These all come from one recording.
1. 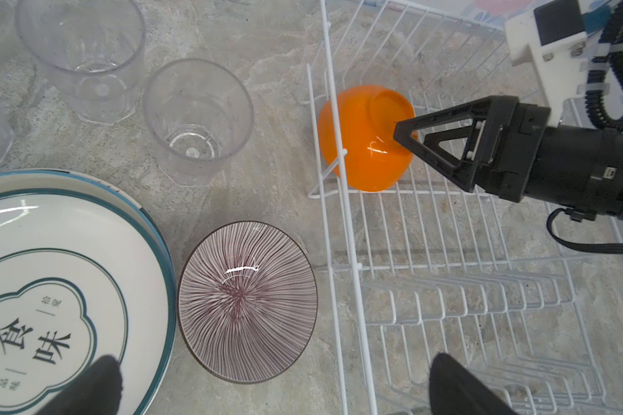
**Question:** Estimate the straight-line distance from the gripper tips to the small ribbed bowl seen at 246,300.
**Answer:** 20.6 centimeters

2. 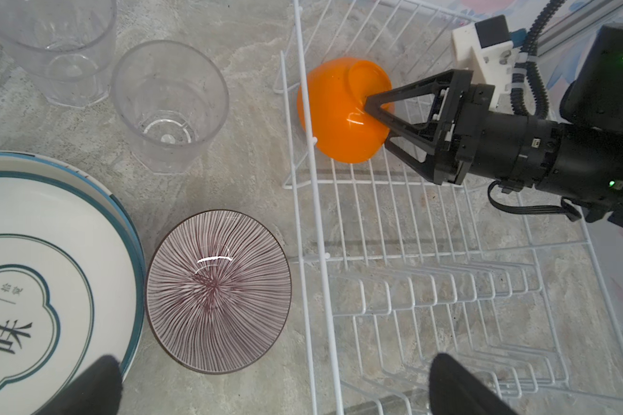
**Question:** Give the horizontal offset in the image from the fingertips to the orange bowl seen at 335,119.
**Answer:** 6.3 centimeters right

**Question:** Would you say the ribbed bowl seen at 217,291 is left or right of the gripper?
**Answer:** left

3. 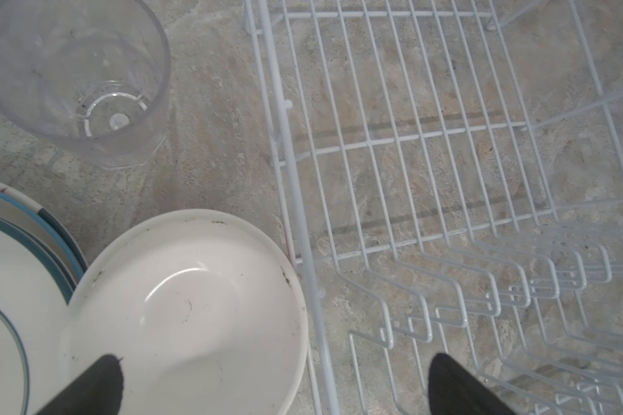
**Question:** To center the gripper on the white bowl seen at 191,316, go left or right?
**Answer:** left

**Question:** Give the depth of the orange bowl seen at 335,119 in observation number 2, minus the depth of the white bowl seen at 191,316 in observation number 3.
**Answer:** 11.0 centimeters

